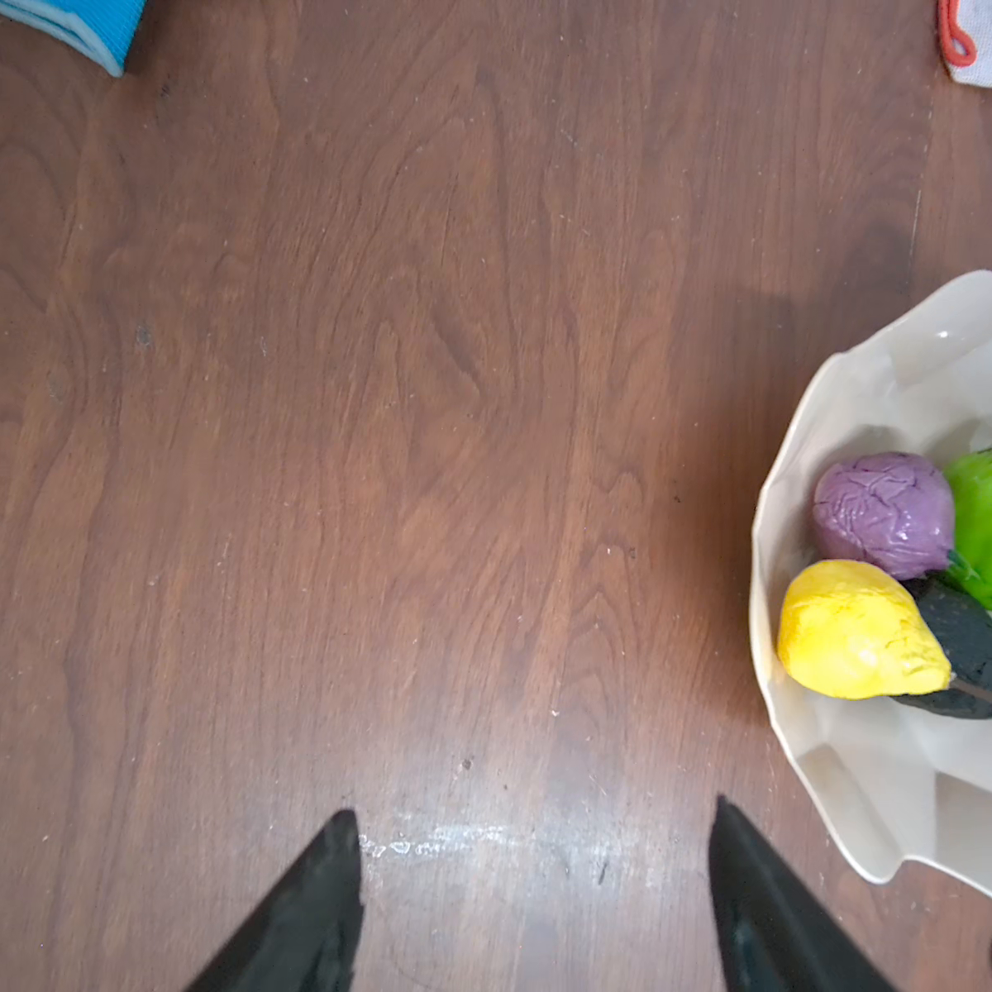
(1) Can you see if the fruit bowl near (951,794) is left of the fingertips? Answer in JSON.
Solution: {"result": false}
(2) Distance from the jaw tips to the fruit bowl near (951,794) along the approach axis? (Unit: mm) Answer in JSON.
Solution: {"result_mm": 117}
